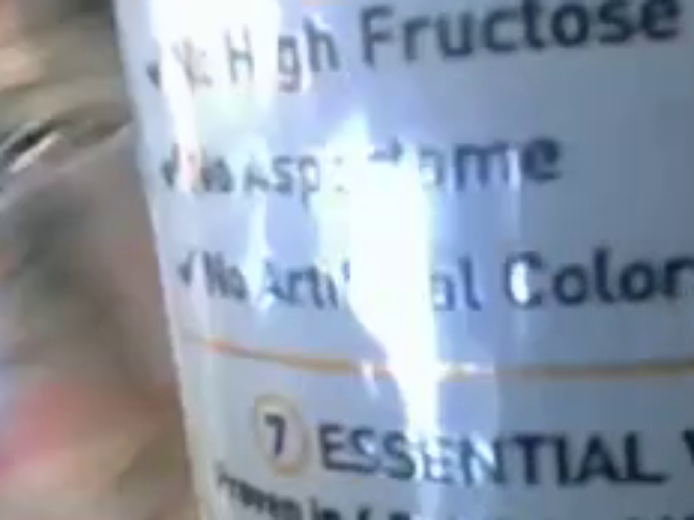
- What is the depth value of the can seen at x=617, y=267, in millimeters? Roughly is fine. Spell it out.
- Forty-six millimetres.
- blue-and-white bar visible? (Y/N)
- N.
- If you measured from the camera, would the spot at x=620, y=168 or the spot at x=31, y=231 be closer?
- The spot at x=620, y=168.
